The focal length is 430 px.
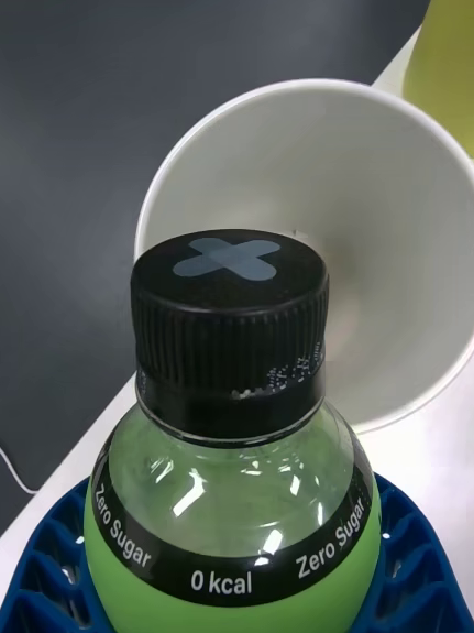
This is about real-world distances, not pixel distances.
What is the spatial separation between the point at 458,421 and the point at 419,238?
0.241 m

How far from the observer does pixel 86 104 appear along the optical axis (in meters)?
1.301

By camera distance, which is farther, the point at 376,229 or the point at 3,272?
the point at 3,272

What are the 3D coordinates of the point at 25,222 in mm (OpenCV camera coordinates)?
(-622, -275, 1271)

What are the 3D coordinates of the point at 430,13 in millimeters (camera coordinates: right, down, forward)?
(173, -270, 389)

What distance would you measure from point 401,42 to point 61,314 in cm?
124.3

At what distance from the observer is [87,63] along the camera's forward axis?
1.315 m

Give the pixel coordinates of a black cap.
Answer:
(229, 304)

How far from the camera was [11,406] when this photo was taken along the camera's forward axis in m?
1.210

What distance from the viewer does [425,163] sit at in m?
0.271

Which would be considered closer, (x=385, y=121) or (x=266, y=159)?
(x=385, y=121)

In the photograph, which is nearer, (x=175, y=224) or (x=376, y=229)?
(x=175, y=224)

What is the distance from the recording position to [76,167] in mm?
1282

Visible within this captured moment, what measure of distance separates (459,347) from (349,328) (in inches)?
8.52

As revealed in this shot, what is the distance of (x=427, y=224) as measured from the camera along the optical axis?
0.983ft

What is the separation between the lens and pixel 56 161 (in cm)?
128.8

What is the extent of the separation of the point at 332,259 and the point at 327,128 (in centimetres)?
19.8

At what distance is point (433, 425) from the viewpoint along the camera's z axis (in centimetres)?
45.5
